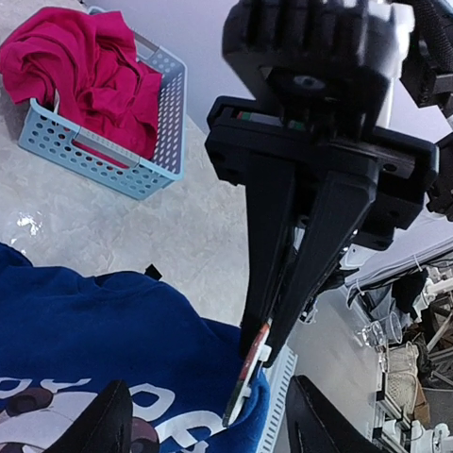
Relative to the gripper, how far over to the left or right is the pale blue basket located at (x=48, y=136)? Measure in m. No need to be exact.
left: 0.18 metres
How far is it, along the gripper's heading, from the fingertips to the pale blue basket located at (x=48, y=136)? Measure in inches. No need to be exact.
11 inches
